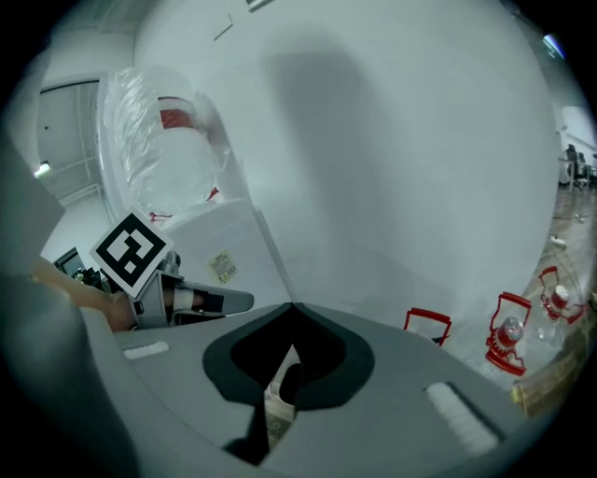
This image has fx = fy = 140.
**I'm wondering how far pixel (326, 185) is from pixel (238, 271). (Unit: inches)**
Roughly 11.7 in

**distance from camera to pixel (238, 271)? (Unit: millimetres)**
Roughly 331 mm

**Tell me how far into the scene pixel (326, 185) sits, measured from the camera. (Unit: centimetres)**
Roughly 31.0 cm

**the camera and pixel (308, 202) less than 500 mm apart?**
Yes

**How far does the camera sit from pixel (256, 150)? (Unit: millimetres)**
Roughly 326 mm

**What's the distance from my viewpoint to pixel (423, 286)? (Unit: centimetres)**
Roughly 32.3 cm

